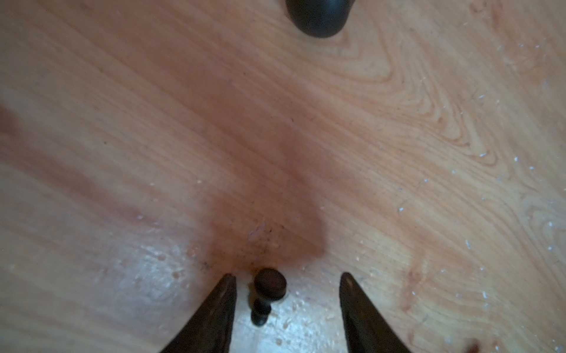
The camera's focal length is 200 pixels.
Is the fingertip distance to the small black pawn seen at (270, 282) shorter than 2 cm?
yes
